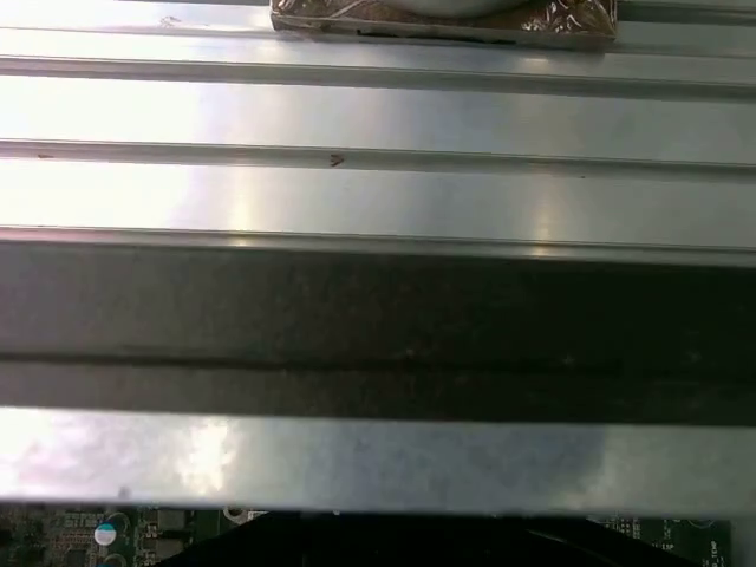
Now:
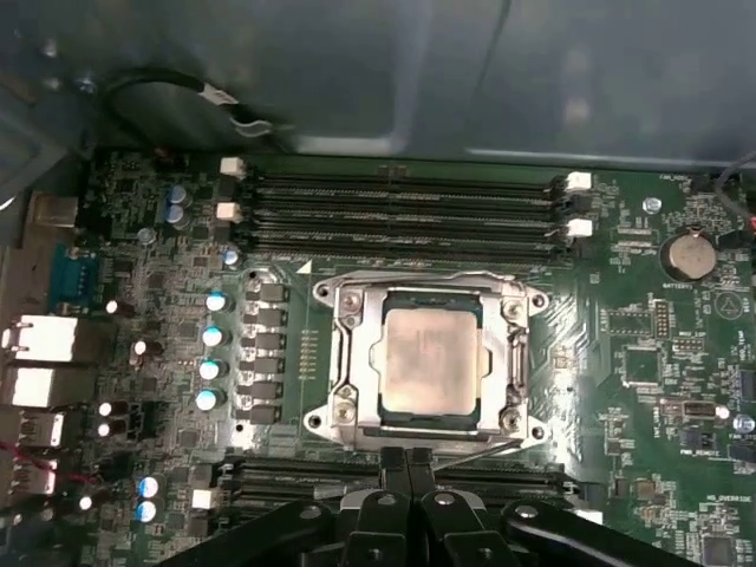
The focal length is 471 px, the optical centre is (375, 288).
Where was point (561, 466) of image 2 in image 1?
out of view
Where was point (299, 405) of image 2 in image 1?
out of view
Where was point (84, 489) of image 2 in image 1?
out of view
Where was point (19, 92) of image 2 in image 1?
out of view
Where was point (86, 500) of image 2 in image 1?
out of view
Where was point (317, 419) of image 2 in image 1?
out of view
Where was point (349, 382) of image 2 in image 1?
out of view
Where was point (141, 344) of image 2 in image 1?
out of view
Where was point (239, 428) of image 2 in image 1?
out of view
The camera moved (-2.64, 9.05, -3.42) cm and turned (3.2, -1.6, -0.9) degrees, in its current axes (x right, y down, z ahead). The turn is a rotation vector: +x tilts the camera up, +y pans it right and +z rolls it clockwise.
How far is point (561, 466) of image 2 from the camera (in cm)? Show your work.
Match in image 1: out of view, so can't triangulate
Depth ≈ 19.5 cm
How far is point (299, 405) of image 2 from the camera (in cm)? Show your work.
Match in image 1: out of view, so can't triangulate
Depth ≈ 19.9 cm
